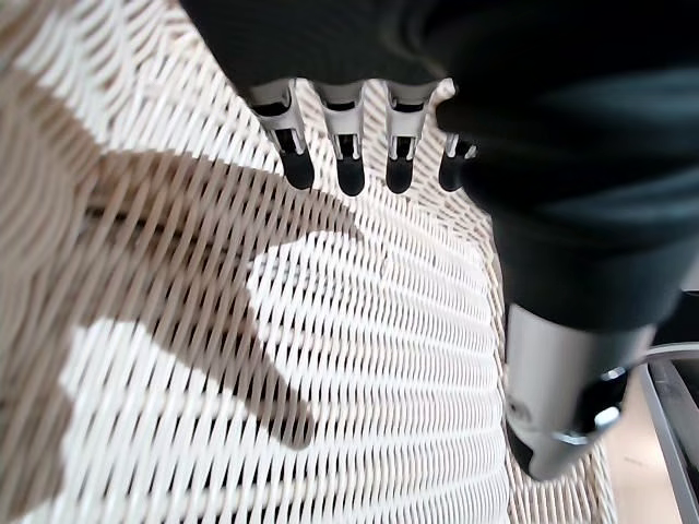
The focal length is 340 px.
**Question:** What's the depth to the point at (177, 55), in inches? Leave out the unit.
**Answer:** 4.9

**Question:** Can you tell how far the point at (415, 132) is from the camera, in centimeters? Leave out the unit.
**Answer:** 12.1

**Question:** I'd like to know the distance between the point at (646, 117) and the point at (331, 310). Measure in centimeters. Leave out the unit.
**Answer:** 12.4

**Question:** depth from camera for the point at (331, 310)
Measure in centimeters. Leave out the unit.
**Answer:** 15.1

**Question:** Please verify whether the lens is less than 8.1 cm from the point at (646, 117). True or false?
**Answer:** True

